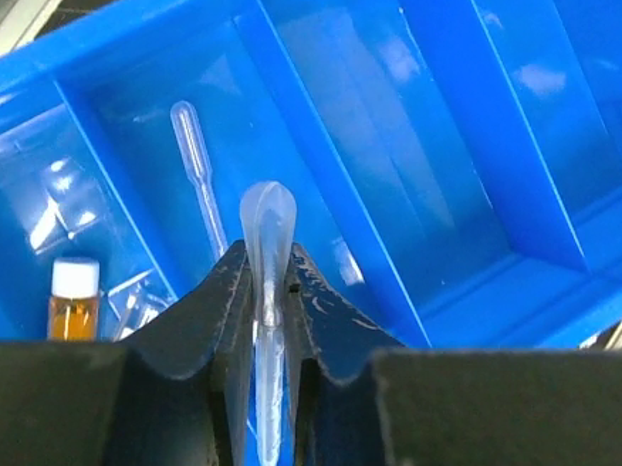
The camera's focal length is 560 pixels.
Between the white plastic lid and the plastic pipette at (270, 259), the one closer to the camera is the plastic pipette.
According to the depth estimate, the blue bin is 0.250 m from the camera.
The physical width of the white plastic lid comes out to 0.020 m.
